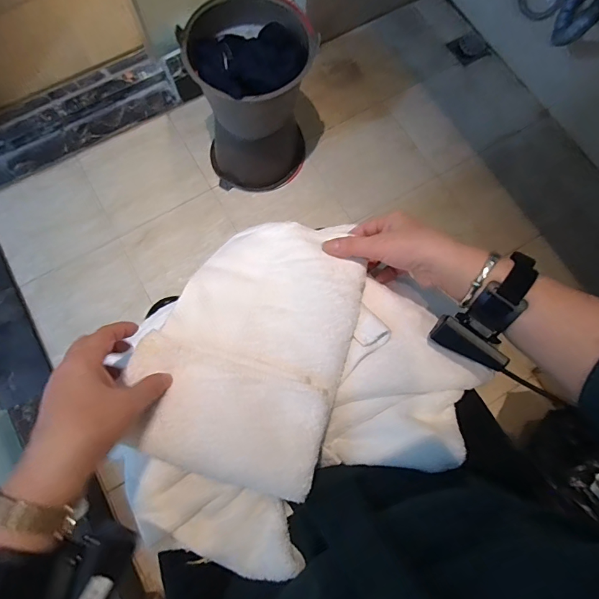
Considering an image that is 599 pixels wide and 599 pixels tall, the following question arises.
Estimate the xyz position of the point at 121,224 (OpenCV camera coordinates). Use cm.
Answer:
(-51.3, -21.7, 111.8)

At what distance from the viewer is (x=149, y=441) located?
0.324 metres

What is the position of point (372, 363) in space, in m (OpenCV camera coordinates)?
(0.074, 0.065, 0.400)

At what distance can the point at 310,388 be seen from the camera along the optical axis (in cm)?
36.6

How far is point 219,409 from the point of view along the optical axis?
1.106 feet

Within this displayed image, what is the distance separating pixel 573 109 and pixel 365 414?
52.39 inches

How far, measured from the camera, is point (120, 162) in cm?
116.8

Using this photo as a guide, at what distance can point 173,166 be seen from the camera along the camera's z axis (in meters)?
1.163

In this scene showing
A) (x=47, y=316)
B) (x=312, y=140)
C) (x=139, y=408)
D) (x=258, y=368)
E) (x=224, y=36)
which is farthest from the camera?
(x=312, y=140)

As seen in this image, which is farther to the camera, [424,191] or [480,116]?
[480,116]

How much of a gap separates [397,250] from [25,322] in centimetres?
104.8

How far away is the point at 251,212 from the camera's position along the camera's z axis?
3.622 feet

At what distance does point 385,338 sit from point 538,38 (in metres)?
1.226

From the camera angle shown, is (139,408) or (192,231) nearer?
(139,408)

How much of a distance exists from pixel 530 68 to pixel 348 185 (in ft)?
2.224

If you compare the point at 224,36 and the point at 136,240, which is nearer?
the point at 224,36

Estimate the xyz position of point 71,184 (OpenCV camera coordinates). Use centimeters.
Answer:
(-67.0, -33.6, 113.4)

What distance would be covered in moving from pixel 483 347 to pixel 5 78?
1.570 metres

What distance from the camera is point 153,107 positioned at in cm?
118.6

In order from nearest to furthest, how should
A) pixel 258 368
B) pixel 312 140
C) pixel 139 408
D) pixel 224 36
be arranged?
1. pixel 139 408
2. pixel 258 368
3. pixel 224 36
4. pixel 312 140

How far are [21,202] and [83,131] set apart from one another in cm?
27.6

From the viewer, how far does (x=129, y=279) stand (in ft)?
3.535

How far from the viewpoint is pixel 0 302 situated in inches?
40.94
